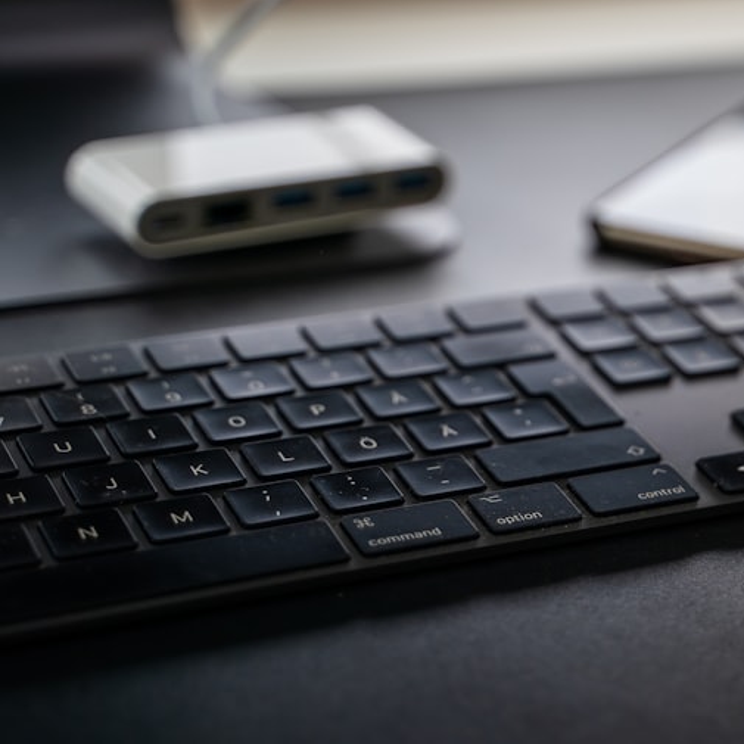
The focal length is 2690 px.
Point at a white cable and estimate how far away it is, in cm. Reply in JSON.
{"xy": [229, 44], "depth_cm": 87.1}
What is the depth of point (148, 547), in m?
0.57
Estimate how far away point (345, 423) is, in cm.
62.4
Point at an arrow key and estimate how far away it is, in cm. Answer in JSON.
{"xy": [741, 472], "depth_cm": 62.1}
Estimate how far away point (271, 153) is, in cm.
76.9
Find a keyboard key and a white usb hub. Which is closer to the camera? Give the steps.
Keyboard key: at (566, 455), depth ≈ 61.8 cm
White usb hub: at (255, 180), depth ≈ 74.9 cm
Compare the depths: 61.8 < 74.9
Closer to the camera: keyboard key
